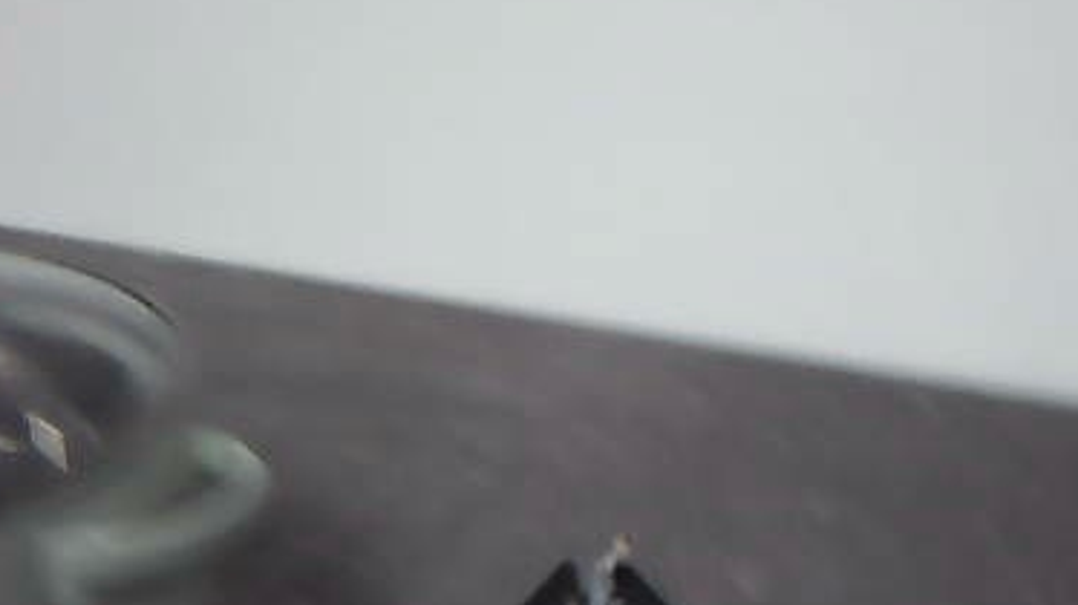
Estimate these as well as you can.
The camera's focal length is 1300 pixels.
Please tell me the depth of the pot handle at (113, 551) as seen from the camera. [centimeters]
approximately 35.0 cm
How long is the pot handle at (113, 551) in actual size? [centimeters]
approximately 7.0 cm
